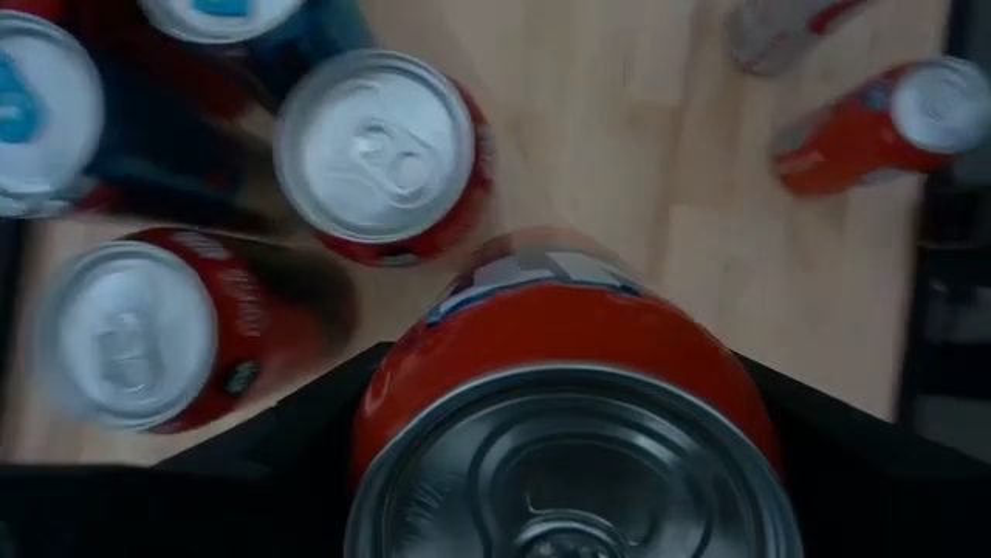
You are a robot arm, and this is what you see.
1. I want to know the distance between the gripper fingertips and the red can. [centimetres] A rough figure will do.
5
